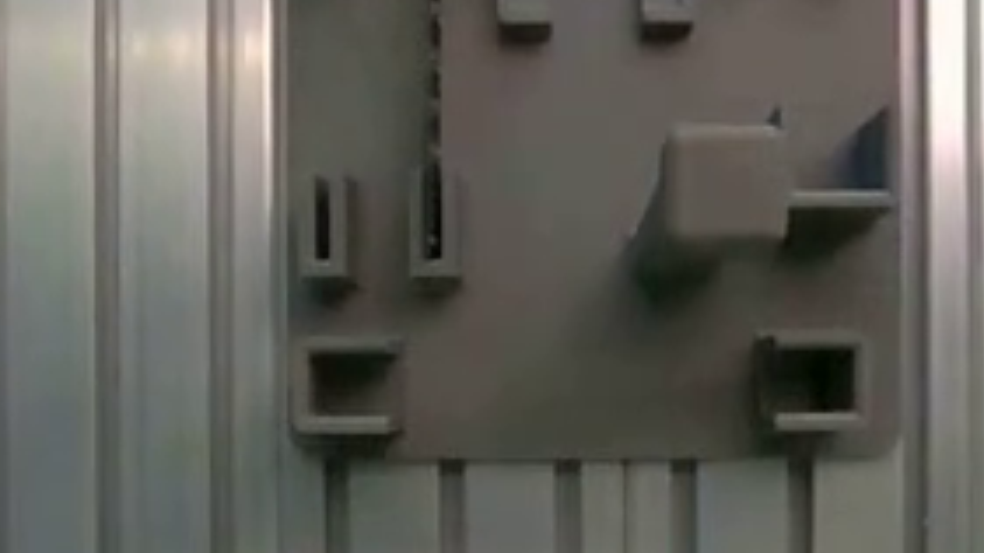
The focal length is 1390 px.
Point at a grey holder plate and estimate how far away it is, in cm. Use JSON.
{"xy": [572, 334], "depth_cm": 46.5}
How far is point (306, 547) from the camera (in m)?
0.47
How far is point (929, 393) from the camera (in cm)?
47.3
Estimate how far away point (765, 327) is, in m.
0.47
